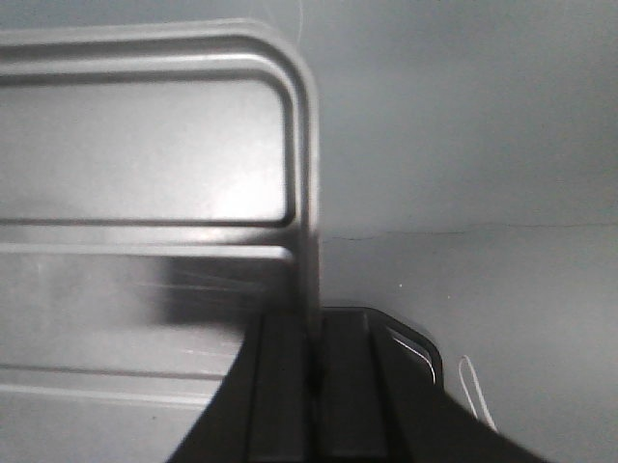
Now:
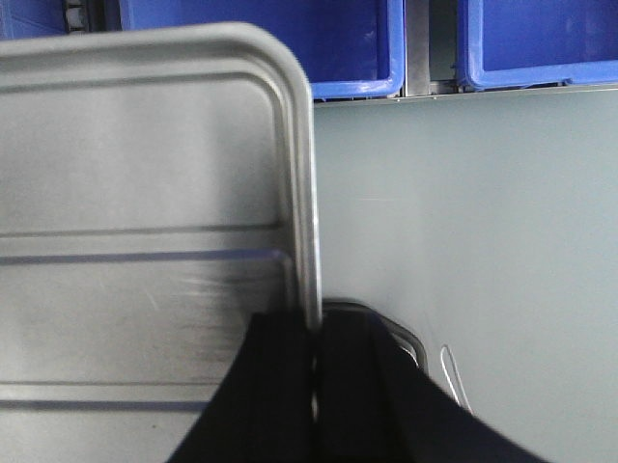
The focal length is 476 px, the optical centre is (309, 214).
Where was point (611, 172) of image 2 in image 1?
out of view
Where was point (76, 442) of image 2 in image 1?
[91, 321]
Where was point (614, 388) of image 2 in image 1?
out of view
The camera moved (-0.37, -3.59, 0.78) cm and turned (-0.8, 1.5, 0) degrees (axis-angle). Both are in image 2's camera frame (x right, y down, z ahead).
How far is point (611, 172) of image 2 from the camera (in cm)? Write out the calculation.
Match in image 1: out of view, so can't triangulate
Estimated depth ~ 90.2 cm
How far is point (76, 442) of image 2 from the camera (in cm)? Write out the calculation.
Match in image 1: (91, 321)
Lens distortion: small
Without the rotation = (91, 321) rotated by (0.8, -1.5, 0) degrees = (76, 315)
Shift in y = 315 - 442 = -127 px
Pixels from centre = 315 - 214 = 101 px
Depth = (focal length * move down - pixels from centre * move ahead) / shift = (476 * (-3.59) - 101 * 0.78) / (-127) = (-1708.84 - 78.78) / (-127) = -1787.62 / (-127) = 14.1 cm
